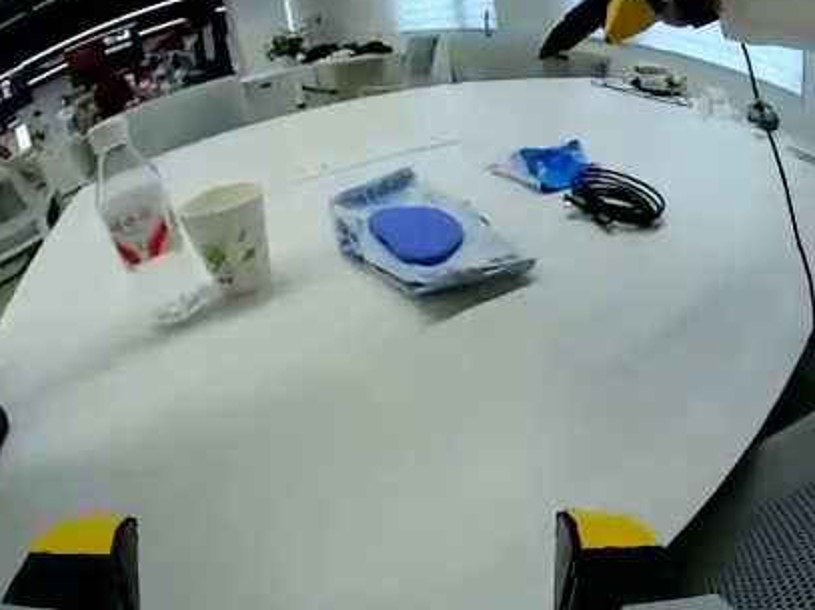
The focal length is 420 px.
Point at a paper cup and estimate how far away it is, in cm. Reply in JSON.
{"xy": [221, 219], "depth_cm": 30.6}
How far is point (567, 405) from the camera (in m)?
0.216
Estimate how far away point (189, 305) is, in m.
0.342
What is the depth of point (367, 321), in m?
0.303
